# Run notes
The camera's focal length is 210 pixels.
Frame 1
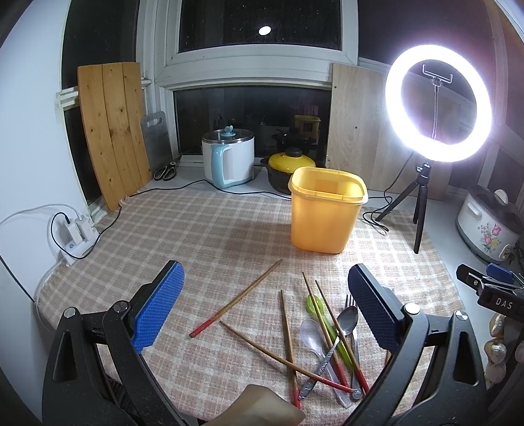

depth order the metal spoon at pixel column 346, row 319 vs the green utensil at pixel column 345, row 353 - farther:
The metal spoon.
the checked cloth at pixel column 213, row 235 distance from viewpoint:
44.4 cm.
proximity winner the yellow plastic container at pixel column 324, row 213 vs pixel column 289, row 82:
The yellow plastic container at pixel column 324, row 213.
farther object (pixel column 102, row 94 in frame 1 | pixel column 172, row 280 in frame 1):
Pixel column 102, row 94 in frame 1.
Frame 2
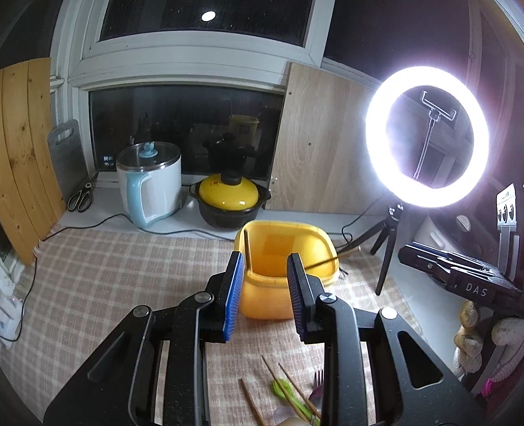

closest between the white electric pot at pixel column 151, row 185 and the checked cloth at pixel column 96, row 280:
The checked cloth.
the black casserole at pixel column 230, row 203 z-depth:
44.1 cm.
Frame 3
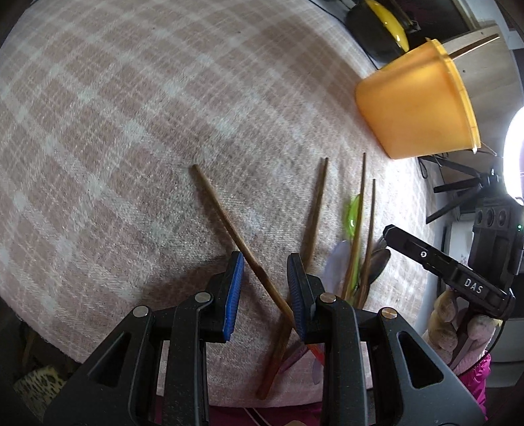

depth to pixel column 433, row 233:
36.8 cm.
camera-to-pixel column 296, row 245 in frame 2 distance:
34.5 cm.
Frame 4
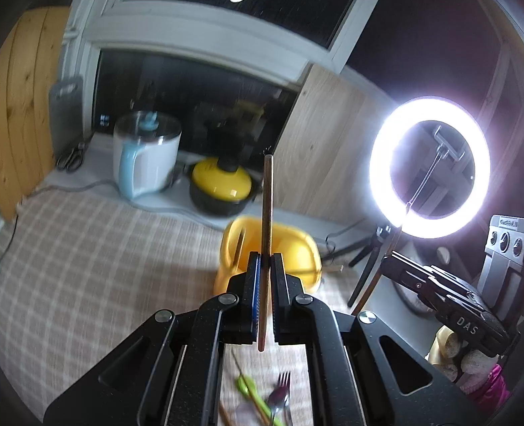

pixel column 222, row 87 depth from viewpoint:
47.7 cm.
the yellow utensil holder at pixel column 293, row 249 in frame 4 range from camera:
34.0 cm.
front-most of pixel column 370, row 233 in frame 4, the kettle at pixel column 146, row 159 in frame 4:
The kettle at pixel column 146, row 159 in frame 4.
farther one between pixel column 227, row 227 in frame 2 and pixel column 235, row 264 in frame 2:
Pixel column 227, row 227 in frame 2.
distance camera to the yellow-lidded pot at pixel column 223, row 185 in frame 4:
43.3 cm.
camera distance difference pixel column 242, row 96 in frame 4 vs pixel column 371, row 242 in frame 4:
11.0 cm.
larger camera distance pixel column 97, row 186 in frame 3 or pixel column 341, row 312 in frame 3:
Pixel column 97, row 186 in frame 3.
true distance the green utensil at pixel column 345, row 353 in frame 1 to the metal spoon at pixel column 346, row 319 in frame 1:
5.8 cm.
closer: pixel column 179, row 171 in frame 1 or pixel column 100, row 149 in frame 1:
Pixel column 100, row 149 in frame 1.
